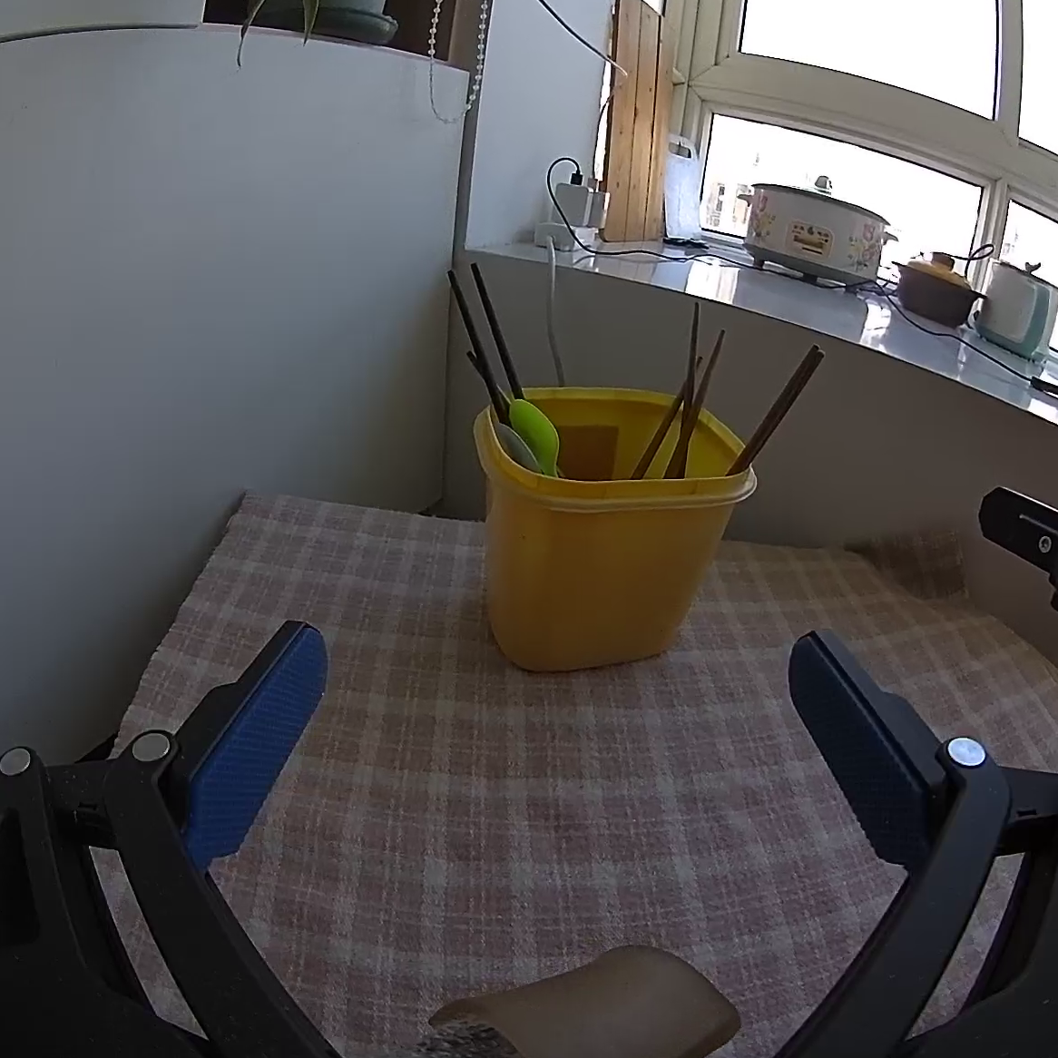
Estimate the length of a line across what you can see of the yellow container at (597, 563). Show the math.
Physical size: about 16.9 cm
Edge pixels: (609, 389), (630, 660)
Size in pixels = sqrt((630 - 609)^2 + (660 - 389)^2) = 272 px
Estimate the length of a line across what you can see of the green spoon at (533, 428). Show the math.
Physical size: about 4.2 cm
Edge pixels: (514, 399), (556, 462)
Size in pixels = sqrt((556 - 514)^2 + (462 - 399)^2) = 76 px
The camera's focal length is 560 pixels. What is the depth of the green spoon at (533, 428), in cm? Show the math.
Distance = focal length * physical size / size in pixels = 560 * 4.2 / 76 = 30.9 cm
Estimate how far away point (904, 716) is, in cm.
7.1
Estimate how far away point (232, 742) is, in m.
0.068
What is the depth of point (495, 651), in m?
0.331
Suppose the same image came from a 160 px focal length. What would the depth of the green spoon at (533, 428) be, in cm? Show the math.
Distance = focal length * physical size / size in pixels = 160 * 4.2 / 76 = 8.8 cm
